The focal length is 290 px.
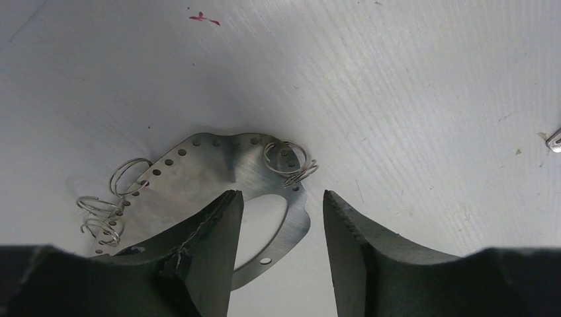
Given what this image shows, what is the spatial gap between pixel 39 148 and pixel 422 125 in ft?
0.645

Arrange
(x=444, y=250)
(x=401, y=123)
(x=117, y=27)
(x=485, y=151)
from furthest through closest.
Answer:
(x=444, y=250), (x=485, y=151), (x=401, y=123), (x=117, y=27)

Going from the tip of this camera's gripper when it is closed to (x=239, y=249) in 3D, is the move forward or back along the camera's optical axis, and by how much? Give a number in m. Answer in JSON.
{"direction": "forward", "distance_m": 0.056}

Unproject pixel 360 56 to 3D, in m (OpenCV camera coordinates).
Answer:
(0.035, -0.048, 0.131)

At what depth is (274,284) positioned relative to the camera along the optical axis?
0.787 feet

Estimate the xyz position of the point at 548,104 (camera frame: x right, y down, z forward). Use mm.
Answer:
(151, -32, 163)

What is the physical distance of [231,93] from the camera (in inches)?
5.24

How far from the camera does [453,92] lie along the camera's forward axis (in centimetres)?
14.9

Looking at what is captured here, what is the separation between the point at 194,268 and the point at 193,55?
8.7 cm

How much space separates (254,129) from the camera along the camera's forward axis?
14.6 centimetres

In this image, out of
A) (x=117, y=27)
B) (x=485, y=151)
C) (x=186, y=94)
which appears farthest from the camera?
(x=485, y=151)

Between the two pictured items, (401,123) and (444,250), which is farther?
(444,250)

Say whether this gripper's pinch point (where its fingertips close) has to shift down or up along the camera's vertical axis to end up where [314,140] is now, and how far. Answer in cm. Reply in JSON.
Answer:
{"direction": "up", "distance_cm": 2.9}

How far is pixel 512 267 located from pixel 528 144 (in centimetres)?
19.8

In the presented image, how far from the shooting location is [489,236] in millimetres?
242

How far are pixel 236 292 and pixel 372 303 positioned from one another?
0.652ft

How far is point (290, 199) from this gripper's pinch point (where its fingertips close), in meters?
0.032

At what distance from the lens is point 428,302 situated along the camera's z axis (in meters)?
0.047

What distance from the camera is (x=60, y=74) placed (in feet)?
0.387

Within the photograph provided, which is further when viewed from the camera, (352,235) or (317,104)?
(317,104)

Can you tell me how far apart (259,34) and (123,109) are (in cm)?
7.1

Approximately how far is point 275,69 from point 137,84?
0.199 feet

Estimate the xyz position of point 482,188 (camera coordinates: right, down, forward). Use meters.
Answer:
(0.140, 0.020, 0.201)

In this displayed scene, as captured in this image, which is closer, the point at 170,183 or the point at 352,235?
the point at 352,235

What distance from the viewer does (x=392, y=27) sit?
0.125 metres

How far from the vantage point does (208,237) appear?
87mm

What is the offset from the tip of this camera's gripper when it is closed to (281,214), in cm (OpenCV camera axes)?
(0.0, 1.6, 3.8)
